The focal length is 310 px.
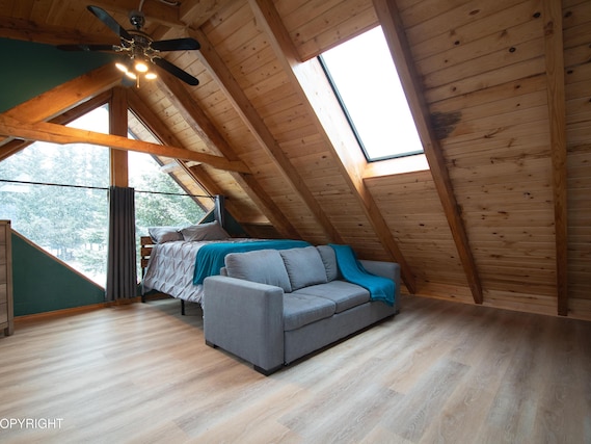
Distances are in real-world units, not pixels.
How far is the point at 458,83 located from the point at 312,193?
2.13 meters

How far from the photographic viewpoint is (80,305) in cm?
371

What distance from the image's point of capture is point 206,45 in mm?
3048

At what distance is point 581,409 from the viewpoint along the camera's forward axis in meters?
1.88

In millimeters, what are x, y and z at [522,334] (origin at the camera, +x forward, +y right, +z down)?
(3052, 2123, 1051)

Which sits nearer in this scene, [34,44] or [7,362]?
[7,362]

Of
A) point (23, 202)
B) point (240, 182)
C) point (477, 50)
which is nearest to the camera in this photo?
point (477, 50)

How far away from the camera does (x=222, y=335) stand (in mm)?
2530

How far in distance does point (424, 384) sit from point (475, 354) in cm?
77

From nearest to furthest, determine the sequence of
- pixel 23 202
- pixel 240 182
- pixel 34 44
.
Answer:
pixel 34 44 → pixel 23 202 → pixel 240 182

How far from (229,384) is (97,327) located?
1933 millimetres

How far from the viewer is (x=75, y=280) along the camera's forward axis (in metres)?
3.68

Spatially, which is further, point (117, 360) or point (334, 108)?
point (334, 108)

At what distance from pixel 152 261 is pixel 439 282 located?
3.89 metres

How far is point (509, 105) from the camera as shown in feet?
7.82

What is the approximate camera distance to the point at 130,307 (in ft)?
13.0

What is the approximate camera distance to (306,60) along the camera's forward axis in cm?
283

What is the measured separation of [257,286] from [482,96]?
2199 mm

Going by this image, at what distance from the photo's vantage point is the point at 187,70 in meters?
3.52

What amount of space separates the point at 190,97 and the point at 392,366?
3.63m

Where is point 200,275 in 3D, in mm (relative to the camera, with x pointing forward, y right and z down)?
(3283, -1006, 559)

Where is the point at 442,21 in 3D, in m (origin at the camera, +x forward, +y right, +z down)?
(2.15, 0.98, -1.34)

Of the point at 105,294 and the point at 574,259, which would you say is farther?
the point at 105,294
